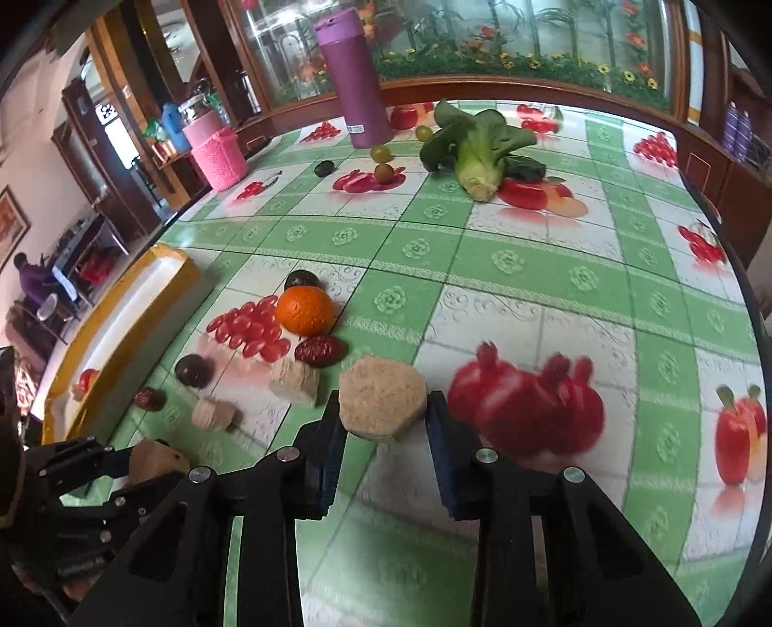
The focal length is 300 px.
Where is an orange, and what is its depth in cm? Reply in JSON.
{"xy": [304, 307], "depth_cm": 16.5}
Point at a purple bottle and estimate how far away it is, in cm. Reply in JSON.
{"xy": [363, 107], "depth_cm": 32.8}
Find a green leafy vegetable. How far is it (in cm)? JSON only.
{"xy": [478, 144], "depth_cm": 22.5}
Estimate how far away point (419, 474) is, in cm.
12.8
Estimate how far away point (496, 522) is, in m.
0.05
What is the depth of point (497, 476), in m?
0.07
